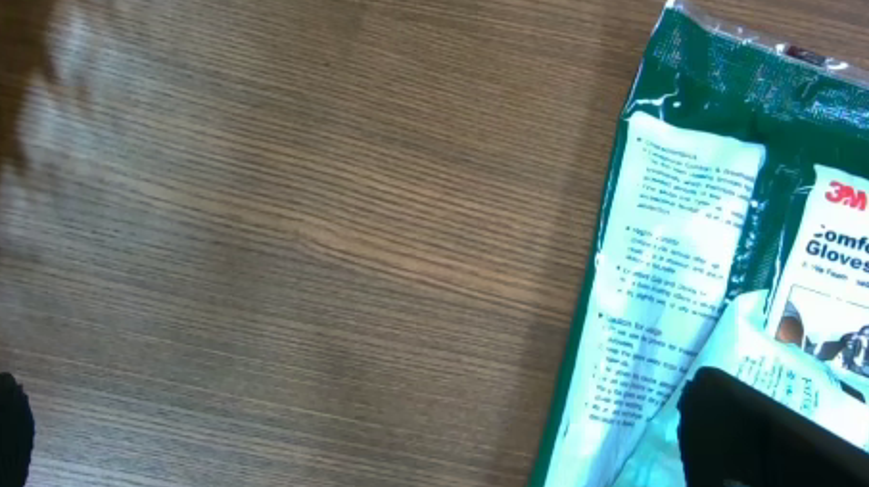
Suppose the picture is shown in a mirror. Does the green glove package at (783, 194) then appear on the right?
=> No
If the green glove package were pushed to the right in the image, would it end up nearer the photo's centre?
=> No
